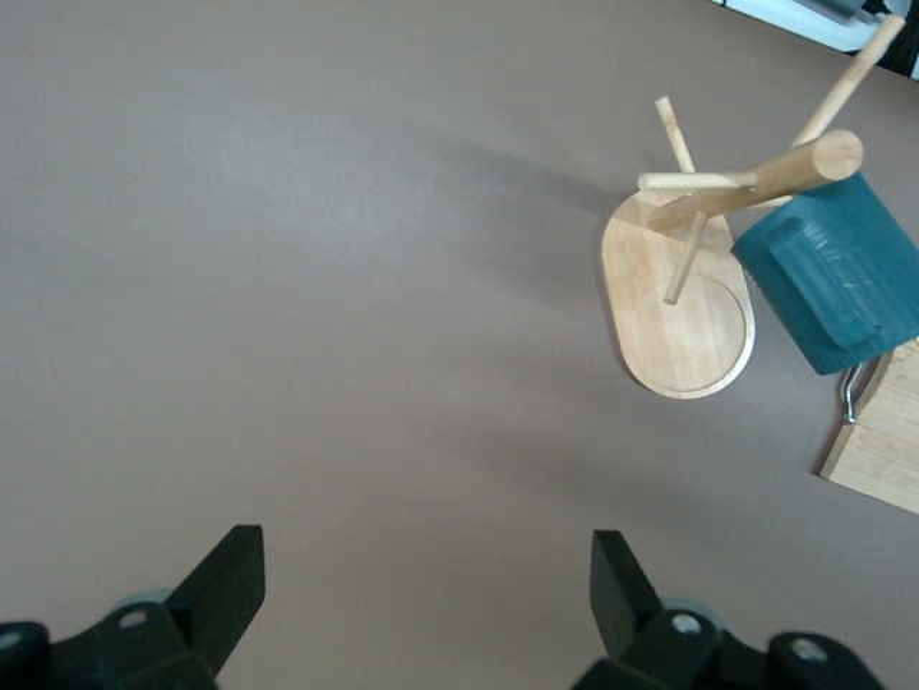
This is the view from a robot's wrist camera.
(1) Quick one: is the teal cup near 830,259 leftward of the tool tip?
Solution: No.
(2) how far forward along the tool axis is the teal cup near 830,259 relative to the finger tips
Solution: I'd say 149 millimeters.
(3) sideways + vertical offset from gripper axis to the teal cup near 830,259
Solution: The gripper should go 212 millimeters right and 100 millimeters up.
